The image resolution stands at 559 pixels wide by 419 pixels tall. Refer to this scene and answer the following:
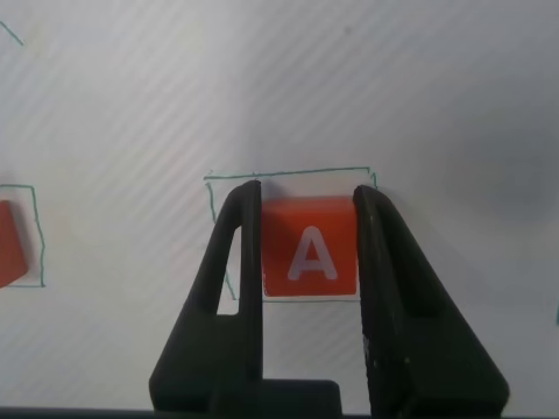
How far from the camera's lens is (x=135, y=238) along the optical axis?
139 millimetres

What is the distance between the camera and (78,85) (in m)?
0.126

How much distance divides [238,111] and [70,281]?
9.3 cm

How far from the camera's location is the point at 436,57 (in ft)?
0.379

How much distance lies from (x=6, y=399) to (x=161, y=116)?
5.70 inches

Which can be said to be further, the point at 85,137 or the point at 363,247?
the point at 85,137

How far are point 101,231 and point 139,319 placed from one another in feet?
0.124

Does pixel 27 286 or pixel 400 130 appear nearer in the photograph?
pixel 400 130

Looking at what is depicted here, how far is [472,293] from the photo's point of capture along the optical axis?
134 mm

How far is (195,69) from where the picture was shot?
0.122 m

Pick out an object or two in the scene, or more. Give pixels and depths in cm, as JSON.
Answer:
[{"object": "block", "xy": [309, 247], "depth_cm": 11.9}]

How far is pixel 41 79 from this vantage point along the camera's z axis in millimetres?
126

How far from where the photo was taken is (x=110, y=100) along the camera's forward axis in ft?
0.415

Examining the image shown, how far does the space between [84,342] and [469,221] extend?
0.155 meters

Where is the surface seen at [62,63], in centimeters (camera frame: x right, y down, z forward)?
(-7.2, -4.8, 12.4)

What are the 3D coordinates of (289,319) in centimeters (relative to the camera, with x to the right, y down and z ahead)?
(0.4, 4.2, 14.2)

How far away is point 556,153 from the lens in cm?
12.0

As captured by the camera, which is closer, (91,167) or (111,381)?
(91,167)
